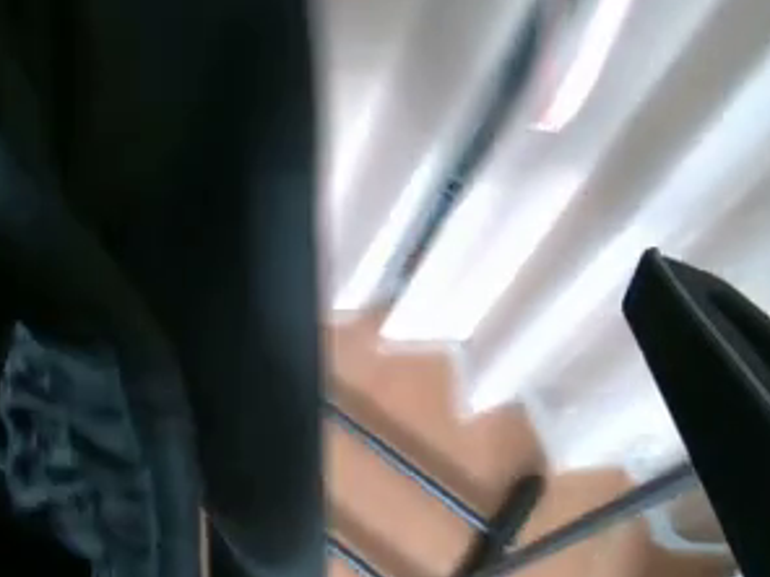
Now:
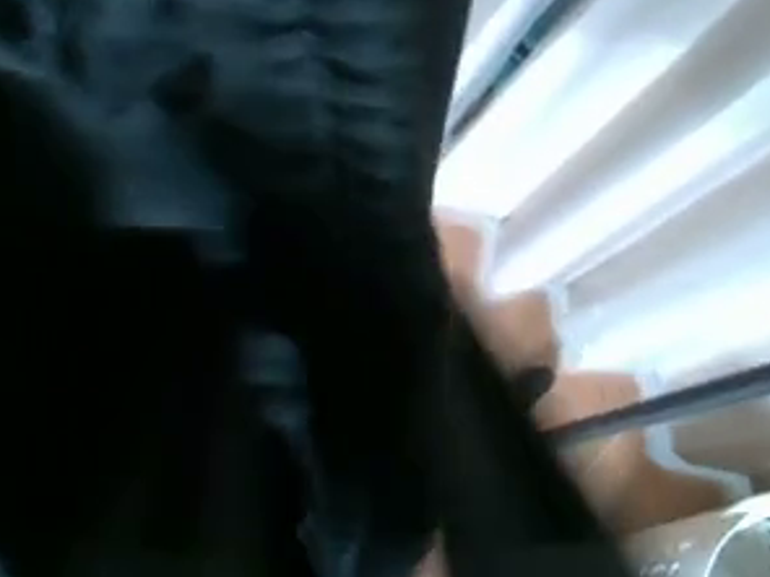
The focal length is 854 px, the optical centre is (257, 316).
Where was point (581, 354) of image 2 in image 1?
[567, 454]
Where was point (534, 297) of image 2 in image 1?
[512, 407]
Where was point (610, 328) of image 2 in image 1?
[588, 425]
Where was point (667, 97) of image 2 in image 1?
[583, 214]
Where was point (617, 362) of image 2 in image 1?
[603, 456]
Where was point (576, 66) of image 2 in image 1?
[495, 207]
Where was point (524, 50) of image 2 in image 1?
[455, 186]
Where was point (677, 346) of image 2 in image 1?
[652, 432]
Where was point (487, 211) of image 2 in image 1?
[450, 337]
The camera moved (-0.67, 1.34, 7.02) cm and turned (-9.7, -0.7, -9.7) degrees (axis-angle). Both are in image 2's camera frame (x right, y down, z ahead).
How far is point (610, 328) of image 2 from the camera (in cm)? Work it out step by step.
In image 1: (588, 425)
Lens distortion: small
With the camera's turn undone = (588, 425) rotated by (9.7, 0.7, 9.7) degrees = (585, 335)
Parallax in x = 585 - 610 = -25 px
Pixels from centre = 585 - 257 = 328 px
Depth = (focal length * move right - pixels from centre * move ahead) / parallax = (854 * (-0.67) - 328 * 7.02) / (-25) = (-572.18 - 2302.56) / (-25) = -2874.74 / (-25) = 115.0 cm
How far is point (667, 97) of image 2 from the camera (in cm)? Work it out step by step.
In image 1: (583, 214)
Lens distortion: small
With the camera's turn undone = (583, 214) rotated by (9.7, 0.7, 9.7) degrees = (630, 123)
Parallax in x = 630 - 667 = -37 px
Pixels from centre = 630 - 257 = 373 px
Depth = (focal length * move right - pixels from centre * move ahead) / parallax = (854 * (-0.67) - 373 * 7.02) / (-37) = (-572.18 - 2618.46) / (-37) = -3190.64 / (-37) = 86.2 cm
